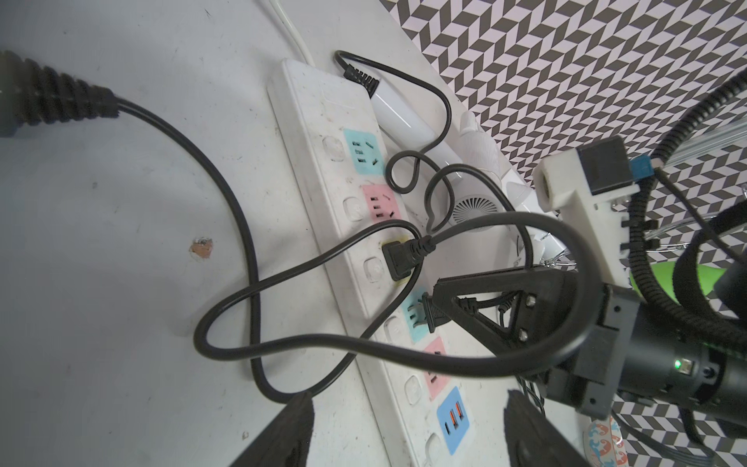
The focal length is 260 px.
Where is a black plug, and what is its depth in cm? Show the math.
Location: (403, 255)
Endpoints: (386, 263), (435, 247)
Size in the image = √((435 − 386)² + (263 − 247)²) = 52 px
Physical size ≈ 3.9 cm
Distance from the camera = focal length × physical size ÷ size in the image = 260 × 3.9 ÷ 52 = 19.5 cm
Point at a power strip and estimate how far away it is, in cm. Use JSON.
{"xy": [424, 412], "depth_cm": 19.2}
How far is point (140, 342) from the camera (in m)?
0.118
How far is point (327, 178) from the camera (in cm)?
18.6
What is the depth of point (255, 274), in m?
0.155
